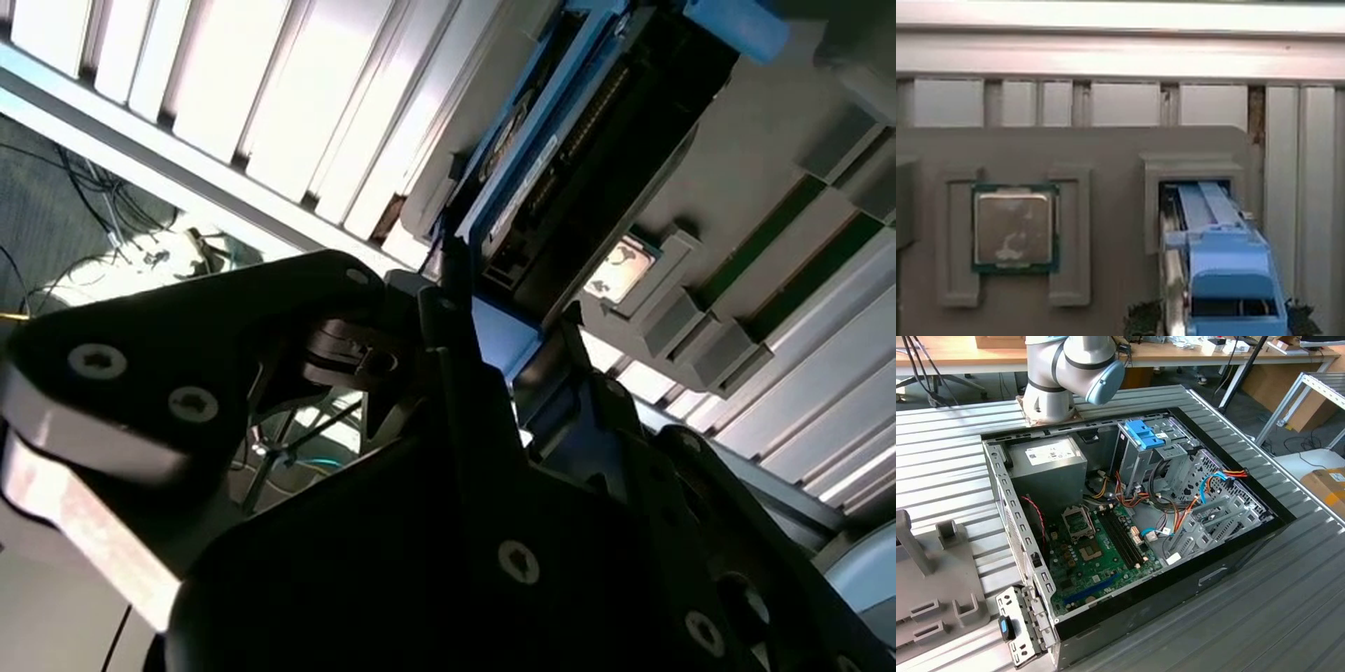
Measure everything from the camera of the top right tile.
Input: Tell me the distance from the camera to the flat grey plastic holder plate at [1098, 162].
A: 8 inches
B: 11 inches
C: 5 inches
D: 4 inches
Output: B
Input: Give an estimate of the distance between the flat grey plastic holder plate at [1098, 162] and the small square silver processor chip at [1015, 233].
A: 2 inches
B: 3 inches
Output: A
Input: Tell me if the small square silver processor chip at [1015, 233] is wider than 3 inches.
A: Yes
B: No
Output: B
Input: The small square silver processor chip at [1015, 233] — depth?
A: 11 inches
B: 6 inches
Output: A
